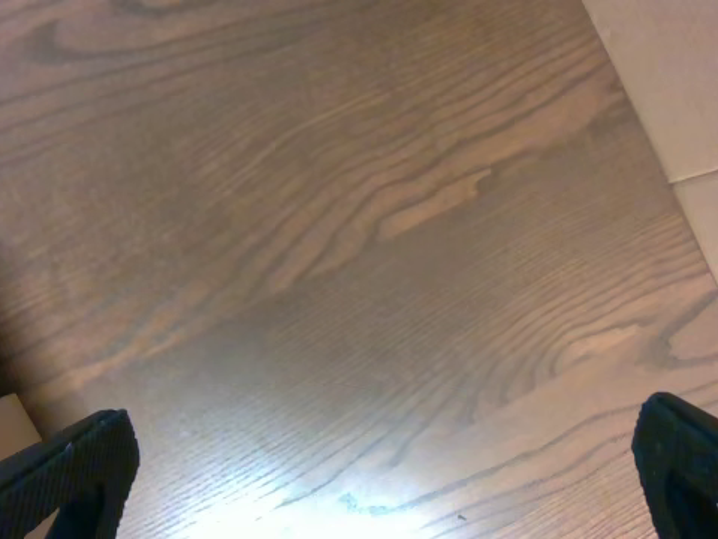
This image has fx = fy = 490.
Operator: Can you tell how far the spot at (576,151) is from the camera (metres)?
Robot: 0.446
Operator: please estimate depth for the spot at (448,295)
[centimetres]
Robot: 43.1
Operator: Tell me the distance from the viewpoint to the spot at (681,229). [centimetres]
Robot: 45.5
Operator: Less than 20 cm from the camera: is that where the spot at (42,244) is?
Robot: No
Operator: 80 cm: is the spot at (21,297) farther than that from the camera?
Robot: No
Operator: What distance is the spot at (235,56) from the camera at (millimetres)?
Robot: 420
